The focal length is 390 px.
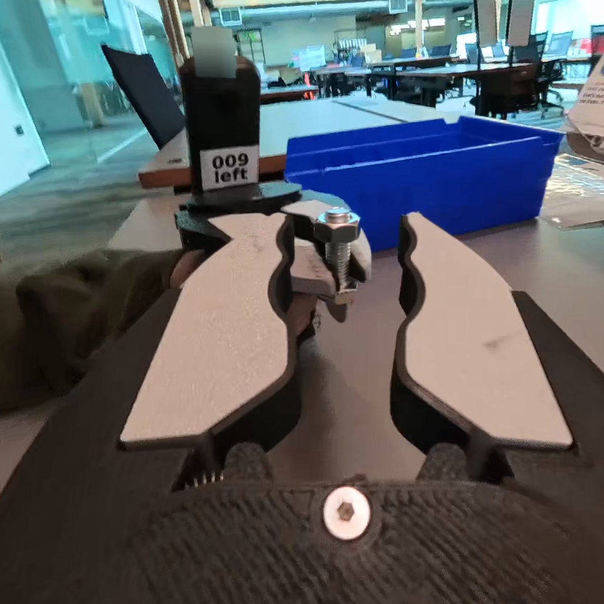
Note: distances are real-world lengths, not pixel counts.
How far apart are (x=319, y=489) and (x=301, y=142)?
53.7 cm

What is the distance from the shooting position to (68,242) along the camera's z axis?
2.687 meters

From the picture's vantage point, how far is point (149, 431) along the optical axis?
71 mm

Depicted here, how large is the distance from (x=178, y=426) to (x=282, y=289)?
0.137 ft

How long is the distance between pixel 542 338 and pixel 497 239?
38.2 cm

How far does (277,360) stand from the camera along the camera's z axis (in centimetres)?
7.9

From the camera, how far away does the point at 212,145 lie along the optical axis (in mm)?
241

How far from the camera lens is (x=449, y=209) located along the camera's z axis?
403 mm

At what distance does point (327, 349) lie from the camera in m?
0.302

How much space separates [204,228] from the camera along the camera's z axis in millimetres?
196

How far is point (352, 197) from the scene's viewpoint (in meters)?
0.372

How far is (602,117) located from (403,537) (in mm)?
435

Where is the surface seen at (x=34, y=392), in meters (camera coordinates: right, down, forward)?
(-0.177, 0.056, 0.301)

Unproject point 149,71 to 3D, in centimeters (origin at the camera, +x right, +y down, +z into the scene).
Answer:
(-50.9, -79.2, 128.1)

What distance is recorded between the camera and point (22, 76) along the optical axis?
181.47 inches

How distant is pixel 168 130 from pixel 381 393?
4.019ft

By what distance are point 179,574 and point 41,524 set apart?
0.075 ft

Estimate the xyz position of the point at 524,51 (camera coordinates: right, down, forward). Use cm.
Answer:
(197.8, -221.6, 292.4)
